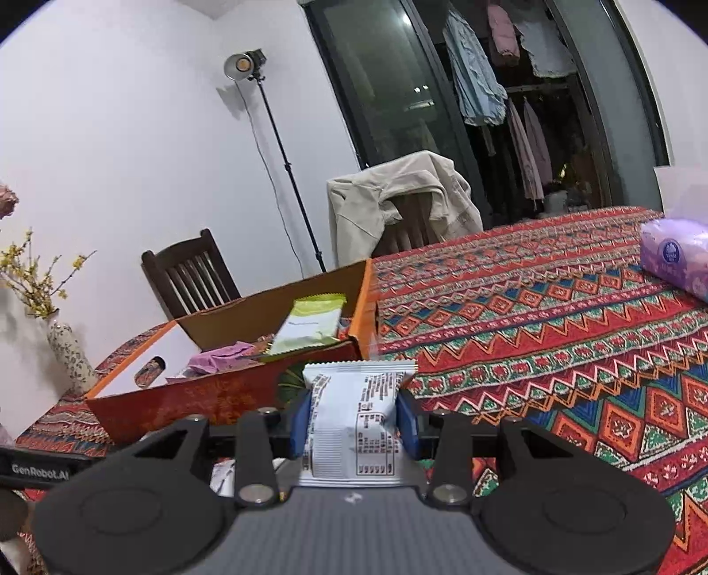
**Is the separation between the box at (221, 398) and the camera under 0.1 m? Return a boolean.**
false

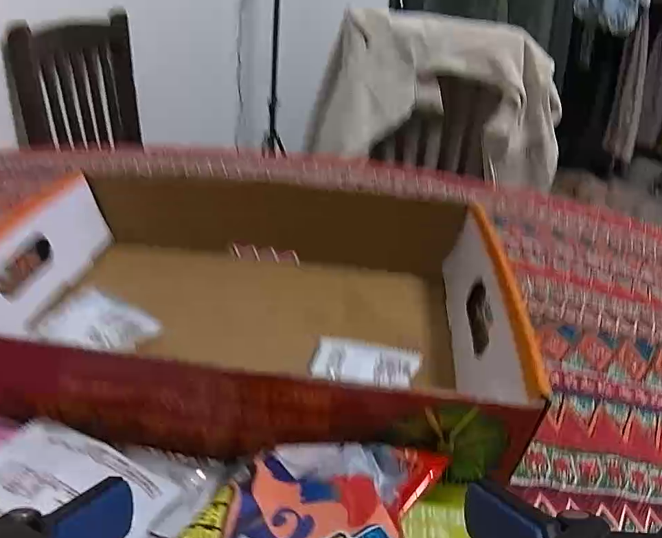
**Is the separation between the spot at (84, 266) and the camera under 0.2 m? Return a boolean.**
false

